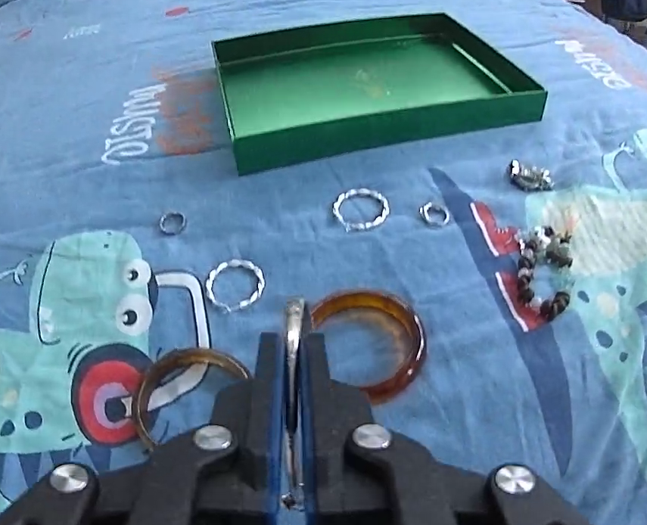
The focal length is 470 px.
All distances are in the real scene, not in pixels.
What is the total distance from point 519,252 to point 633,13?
180.1 cm

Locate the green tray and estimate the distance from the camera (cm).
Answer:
(375,85), 45.3 cm

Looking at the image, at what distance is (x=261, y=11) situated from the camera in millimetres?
638

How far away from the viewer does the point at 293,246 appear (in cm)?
32.5

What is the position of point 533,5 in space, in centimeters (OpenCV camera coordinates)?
(37.6, -43.5, 65.9)

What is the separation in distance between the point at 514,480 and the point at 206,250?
28.7 centimetres

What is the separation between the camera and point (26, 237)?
34.1 cm

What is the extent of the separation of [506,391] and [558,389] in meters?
0.04

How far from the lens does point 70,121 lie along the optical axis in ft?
1.49

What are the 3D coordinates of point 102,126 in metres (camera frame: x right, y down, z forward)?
(-0.233, -0.141, 0.436)

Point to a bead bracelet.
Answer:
(545, 266)

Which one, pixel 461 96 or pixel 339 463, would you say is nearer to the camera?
pixel 339 463

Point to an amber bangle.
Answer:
(375, 349)

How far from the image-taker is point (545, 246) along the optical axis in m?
0.31

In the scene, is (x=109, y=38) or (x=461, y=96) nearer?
(x=461, y=96)

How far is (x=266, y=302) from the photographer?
0.30m

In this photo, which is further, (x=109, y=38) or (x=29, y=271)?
(x=109, y=38)

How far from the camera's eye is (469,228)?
324mm

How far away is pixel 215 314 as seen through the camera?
0.30 metres

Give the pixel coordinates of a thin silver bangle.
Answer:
(293,319)

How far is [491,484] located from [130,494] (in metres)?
0.06

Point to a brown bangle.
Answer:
(178,387)
